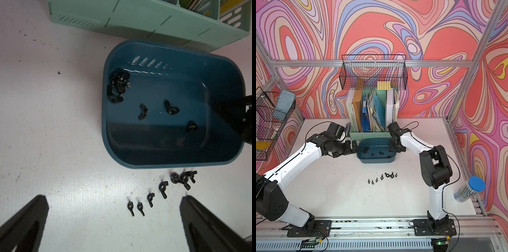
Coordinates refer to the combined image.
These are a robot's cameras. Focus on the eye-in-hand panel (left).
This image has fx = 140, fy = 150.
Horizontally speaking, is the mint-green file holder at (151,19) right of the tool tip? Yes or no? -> yes
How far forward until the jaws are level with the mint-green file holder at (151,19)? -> 0.18 metres along the approach axis.
